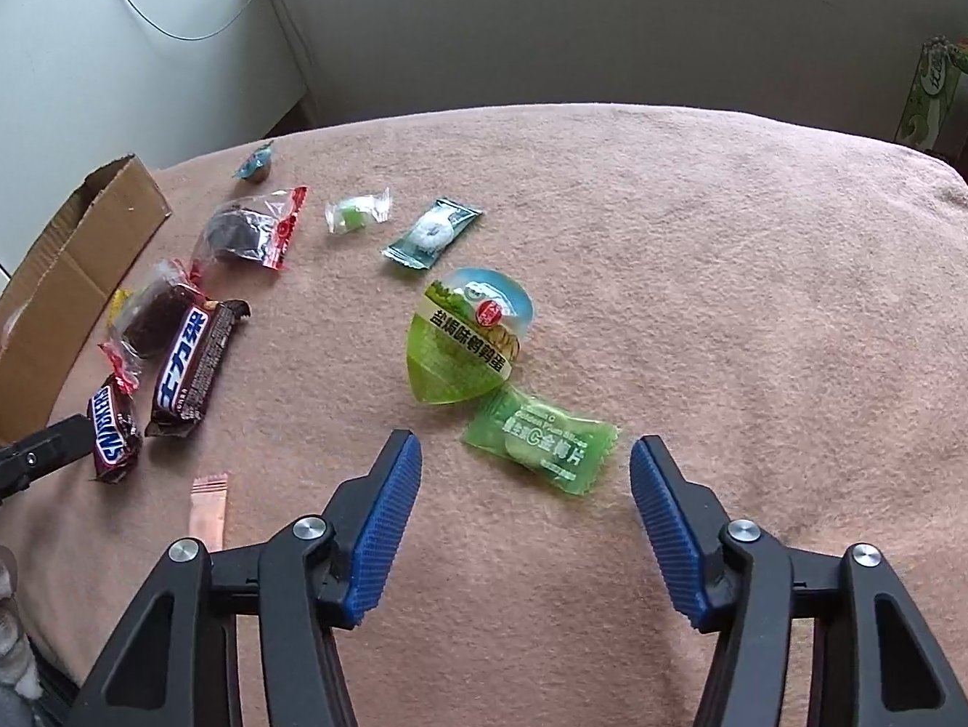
(1) The green candy packet located at (564, 447) from the pink cloth located at (802, 306), distance? [mm] Digits only.
Solution: 111
(2) Let's figure out how wide the green candy packet located at (564, 447) is. [mm] Digits only.
Solution: 21
(3) How far from the camera would you say the pink cloth is? [mm] Digits only.
Solution: 154
